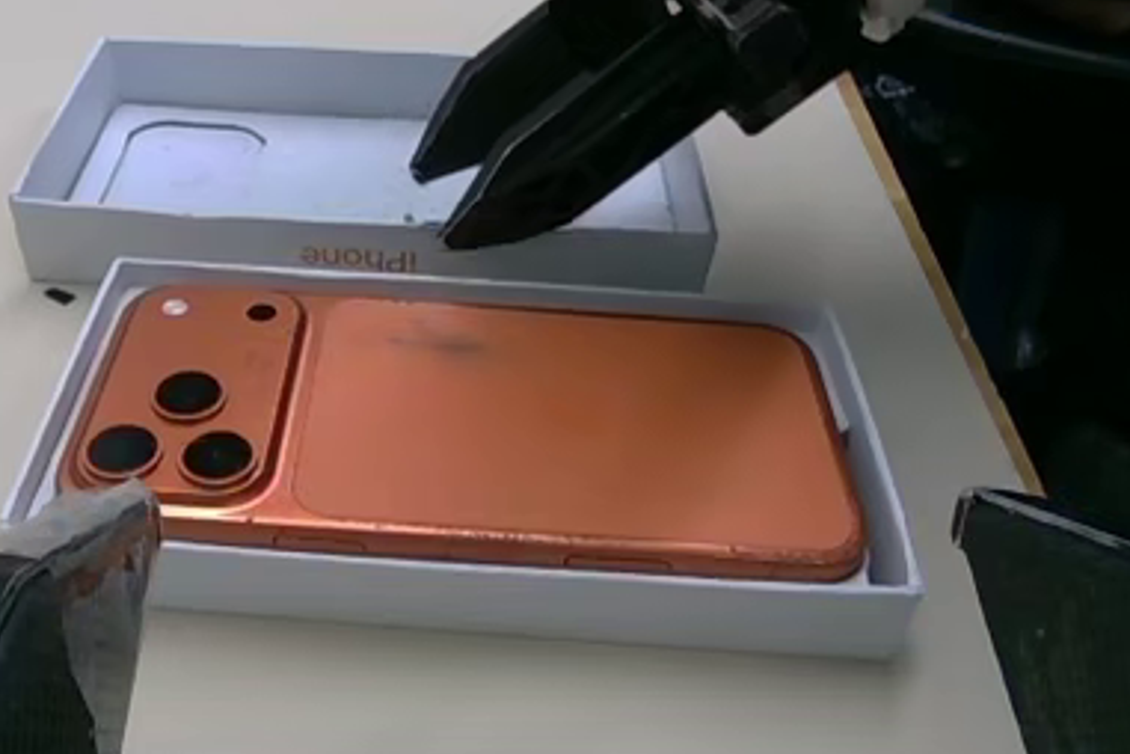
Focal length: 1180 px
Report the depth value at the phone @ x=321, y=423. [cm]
Roughly 24.8 cm.
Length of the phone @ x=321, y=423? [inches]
Roughly 6.3 in.
